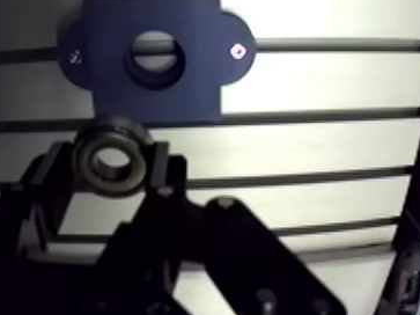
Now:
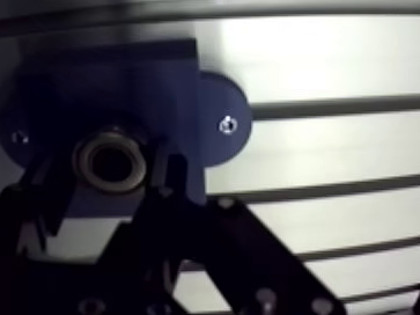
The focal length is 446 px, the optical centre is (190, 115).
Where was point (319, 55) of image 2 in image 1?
[306, 2]
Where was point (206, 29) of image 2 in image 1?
out of view
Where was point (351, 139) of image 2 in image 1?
[331, 72]
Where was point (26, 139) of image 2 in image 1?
[81, 59]
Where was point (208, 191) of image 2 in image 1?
[224, 110]
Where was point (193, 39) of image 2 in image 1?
out of view
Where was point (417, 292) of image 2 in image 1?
[394, 226]
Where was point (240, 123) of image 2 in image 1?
[247, 50]
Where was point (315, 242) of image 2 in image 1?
[305, 164]
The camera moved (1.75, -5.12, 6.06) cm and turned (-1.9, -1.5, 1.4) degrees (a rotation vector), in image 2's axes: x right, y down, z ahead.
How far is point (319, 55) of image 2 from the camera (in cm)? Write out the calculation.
Match in image 1: (306, 2)
Lens distortion: too large to triangulate
Estimated depth ≈ 19.1 cm
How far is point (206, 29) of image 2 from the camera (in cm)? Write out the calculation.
Match in image 1: out of view, so can't triangulate
Estimated depth ≈ 18.6 cm
